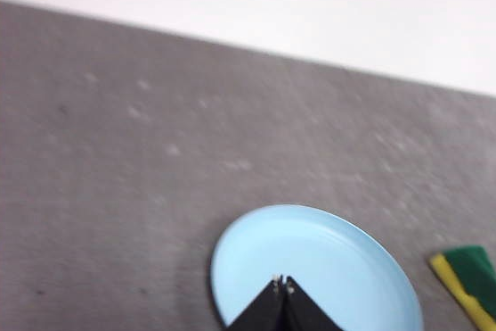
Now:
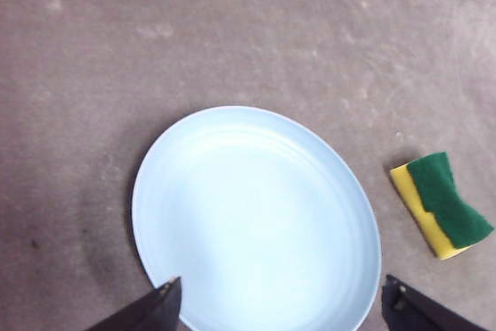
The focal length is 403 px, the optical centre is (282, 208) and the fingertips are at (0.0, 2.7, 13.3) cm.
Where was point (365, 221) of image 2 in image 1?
[406, 298]
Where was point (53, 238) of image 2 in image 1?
[157, 289]
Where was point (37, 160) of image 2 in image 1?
[151, 238]
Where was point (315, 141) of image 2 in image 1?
[358, 232]
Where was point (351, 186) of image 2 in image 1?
[391, 268]
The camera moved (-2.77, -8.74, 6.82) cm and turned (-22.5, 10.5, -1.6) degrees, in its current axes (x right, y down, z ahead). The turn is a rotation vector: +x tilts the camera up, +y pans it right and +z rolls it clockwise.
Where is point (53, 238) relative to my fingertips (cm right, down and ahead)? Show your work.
Same point in image 1: (157, 289)
Lens distortion: small
Corrected for the turn = (157, 289) rotated by (22.5, -10.5, 1.6) degrees = (69, 123)
Disparity in y = 123 - 238 = -115 px
Pixels from centre = 123 - 208 = -85 px
Depth = (focal length · move down - pixels from centre · move ahead) / disparity = (403 · (-8.74) - (-85) · 6.82) / (-115) = (-3522.22 - (-579.7)) / (-115) = -2942.52 / (-115) = 25.6 cm
Right of the camera = (x - centre x) · depth / focal length = (53 - 282) · 25.6 / 403 = -14.5 cm
Down from the camera = (y - centre y) · depth / focal length = (238 - 208) · 25.6 / 403 = 1.9 cm
Offset = (right, down, depth) - fingertips = (-14.5, 1.9, 25.6) - (0.0, 2.7, 13.3) = (-14.5, -0.8, 12.3) cm
Between the fingers? no
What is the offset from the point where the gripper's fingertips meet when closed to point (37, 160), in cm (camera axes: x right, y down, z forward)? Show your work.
Same point in image 1: (151, 238)
Lens distortion: small
Corrected for the turn = (151, 238) rotated by (22.5, -10.5, 1.6) degrees = (54, 65)
Disparity in y = 65 - 160 = -95 px
Pixels from centre = 65 - 208 = -143 px
Depth = (focal length · move down - pixels from centre · move ahead) / disparity = (403 · (-8.74) - (-143) · 6.82) / (-95) = (-3522.22 - (-975.26)) / (-95) = -2546.96 / (-95) = 26.8 cm
Right of the camera = (x - centre x) · depth / focal length = (37 - 282) · 26.8 / 403 = -16.3 cm
Down from the camera = (y - centre y) · depth / focal length = (160 - 208) · 26.8 / 403 = -3.2 cm
Offset = (right, down, depth) - fingertips = (-16.3, -3.2, 26.8) - (0.0, 2.7, 13.3) = (-16.3, -5.9, 13.5) cm
Between the fingers? no
